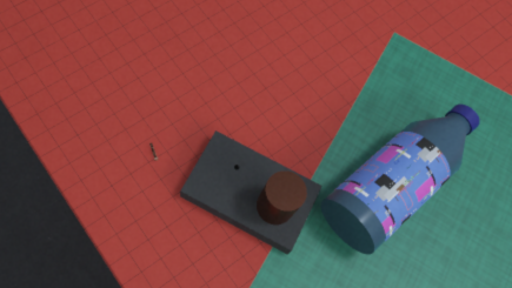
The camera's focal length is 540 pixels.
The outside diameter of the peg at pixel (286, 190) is 0.036 metres.
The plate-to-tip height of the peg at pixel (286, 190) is 0.051 metres.
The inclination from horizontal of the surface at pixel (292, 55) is 0 degrees.
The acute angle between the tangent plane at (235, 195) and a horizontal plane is 0 degrees.
